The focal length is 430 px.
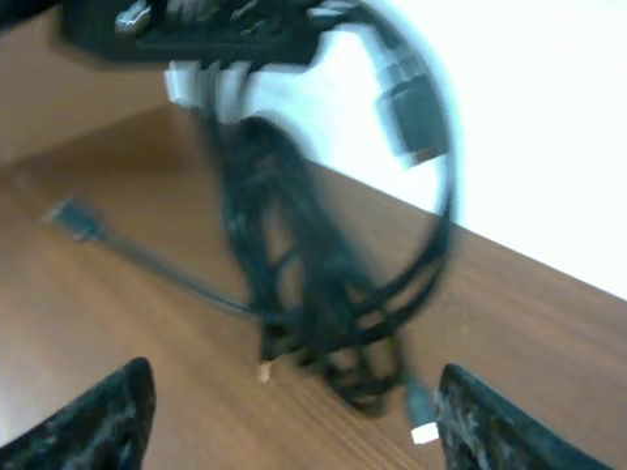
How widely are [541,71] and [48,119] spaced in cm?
92.6

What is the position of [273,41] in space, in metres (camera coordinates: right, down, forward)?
(-0.014, -0.067, 0.145)

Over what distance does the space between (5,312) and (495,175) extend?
0.731m

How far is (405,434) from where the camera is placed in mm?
458

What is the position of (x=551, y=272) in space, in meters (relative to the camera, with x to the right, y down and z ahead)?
(0.358, 0.056, 0.646)

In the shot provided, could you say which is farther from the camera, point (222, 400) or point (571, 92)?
point (571, 92)

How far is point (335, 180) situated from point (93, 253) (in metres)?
0.447

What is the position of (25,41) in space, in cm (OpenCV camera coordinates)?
(-55.7, -37.5, 79.1)

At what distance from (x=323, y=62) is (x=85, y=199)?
50.4 centimetres

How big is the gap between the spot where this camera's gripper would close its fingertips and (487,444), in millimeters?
40

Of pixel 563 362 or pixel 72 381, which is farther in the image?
pixel 563 362

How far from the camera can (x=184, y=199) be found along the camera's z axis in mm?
779

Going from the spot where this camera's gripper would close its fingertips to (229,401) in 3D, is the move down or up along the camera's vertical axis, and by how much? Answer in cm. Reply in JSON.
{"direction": "down", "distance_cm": 15.6}

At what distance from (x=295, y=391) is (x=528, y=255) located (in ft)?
1.398

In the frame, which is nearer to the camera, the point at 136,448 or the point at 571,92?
the point at 136,448

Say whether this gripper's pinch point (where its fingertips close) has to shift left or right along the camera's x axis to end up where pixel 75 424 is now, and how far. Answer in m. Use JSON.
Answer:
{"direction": "left", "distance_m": 0.033}

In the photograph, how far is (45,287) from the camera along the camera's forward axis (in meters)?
0.607

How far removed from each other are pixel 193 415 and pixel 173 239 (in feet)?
1.026

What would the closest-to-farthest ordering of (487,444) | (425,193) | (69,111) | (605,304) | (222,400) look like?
(487,444) < (222,400) < (605,304) < (425,193) < (69,111)

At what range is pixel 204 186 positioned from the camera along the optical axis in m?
0.810

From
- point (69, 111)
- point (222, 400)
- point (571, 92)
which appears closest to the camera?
point (222, 400)

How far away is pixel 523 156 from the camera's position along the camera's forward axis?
0.600 metres

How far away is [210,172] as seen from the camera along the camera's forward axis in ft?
2.779

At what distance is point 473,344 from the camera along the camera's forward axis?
1.798 feet

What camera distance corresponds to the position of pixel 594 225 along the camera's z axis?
58.4 cm

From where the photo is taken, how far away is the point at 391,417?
473 mm

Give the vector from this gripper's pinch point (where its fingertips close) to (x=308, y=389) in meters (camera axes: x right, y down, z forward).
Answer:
(-0.002, 0.146, 0.401)
